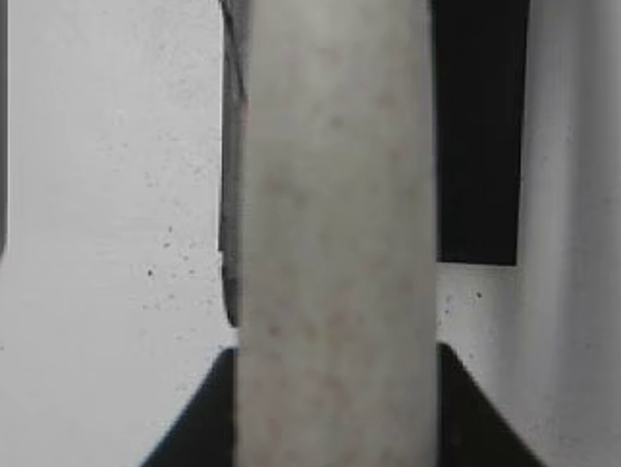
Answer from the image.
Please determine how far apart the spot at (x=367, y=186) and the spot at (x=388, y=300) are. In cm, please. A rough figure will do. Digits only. 1
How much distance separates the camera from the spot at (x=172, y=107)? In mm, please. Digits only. 256
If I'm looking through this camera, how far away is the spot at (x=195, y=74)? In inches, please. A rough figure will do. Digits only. 10
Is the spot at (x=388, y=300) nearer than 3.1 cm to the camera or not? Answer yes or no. no
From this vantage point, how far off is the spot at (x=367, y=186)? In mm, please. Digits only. 71
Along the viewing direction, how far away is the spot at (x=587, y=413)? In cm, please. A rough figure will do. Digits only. 25
